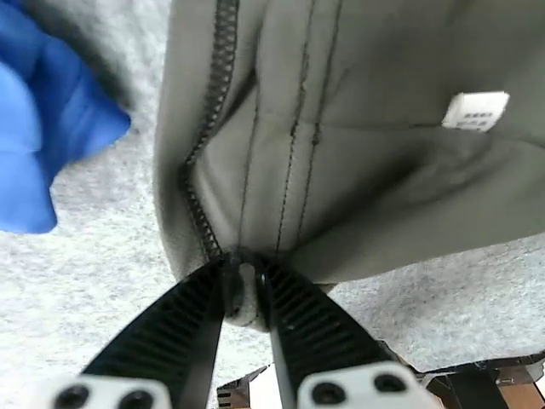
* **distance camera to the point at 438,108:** 15.0 cm.
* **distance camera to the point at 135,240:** 18.8 cm.
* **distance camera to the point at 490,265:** 21.5 cm.
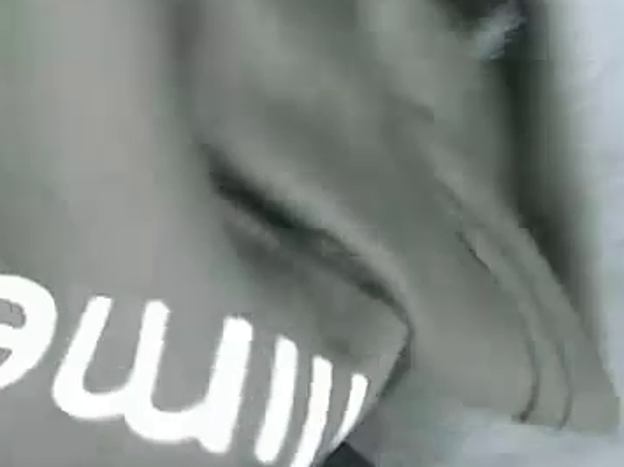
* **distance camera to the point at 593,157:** 21.8 cm.
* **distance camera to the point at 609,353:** 22.6 cm.
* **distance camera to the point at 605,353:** 22.6 cm.
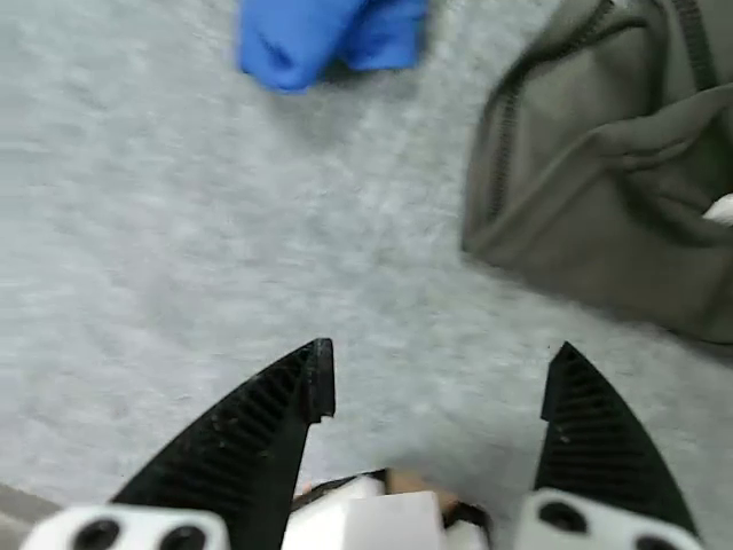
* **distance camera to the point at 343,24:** 18.8 cm.
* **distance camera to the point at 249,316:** 25.1 cm.
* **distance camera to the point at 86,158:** 23.9 cm.
